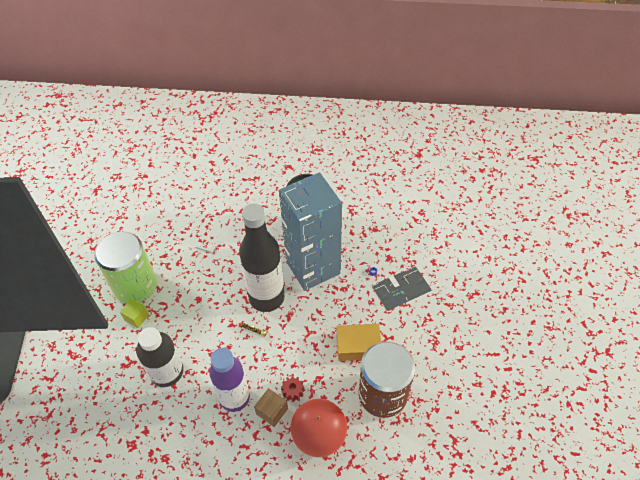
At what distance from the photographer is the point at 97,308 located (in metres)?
0.917

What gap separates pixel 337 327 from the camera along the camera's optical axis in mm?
1018

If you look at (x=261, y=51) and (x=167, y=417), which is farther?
(x=261, y=51)

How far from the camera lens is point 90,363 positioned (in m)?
1.020

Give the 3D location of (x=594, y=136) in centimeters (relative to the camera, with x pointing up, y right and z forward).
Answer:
(20.2, 53.6, 127.7)

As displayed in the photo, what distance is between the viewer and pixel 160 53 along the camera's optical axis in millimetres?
1326

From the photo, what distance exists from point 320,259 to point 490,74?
0.555 meters

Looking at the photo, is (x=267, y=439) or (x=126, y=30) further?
(x=126, y=30)

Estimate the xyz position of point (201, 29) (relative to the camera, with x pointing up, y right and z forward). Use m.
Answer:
(0.408, -0.229, 1.267)

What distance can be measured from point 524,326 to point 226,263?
1.649 feet

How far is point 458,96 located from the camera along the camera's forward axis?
1.348m

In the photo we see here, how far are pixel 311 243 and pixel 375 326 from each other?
0.166 m

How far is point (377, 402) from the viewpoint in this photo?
3.003 ft

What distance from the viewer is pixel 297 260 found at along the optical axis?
3.409 feet

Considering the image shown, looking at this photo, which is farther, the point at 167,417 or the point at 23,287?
the point at 167,417

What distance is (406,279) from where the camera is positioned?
109.8 centimetres

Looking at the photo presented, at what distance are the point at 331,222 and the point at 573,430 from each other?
1.521 feet
